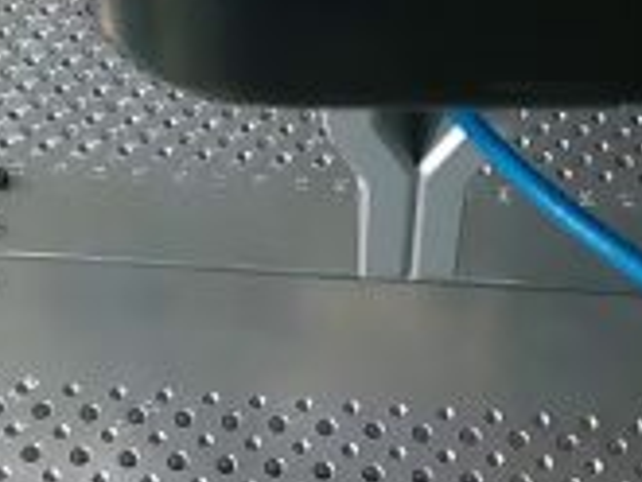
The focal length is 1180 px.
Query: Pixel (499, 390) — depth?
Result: 0.510 m
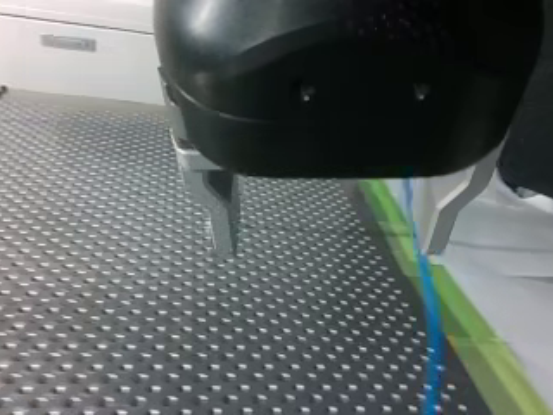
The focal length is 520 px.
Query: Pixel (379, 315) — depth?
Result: 0.465 m
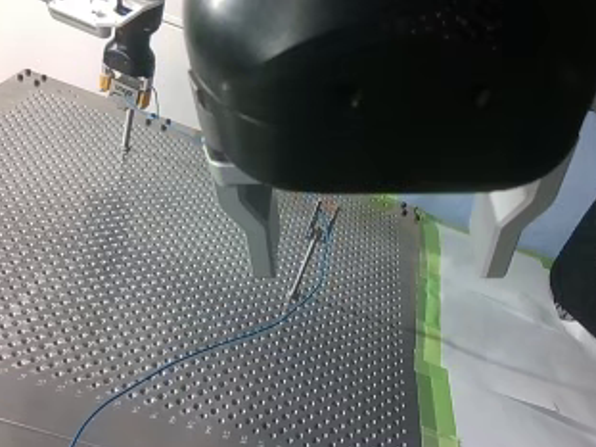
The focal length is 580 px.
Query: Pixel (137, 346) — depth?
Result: 0.701 m
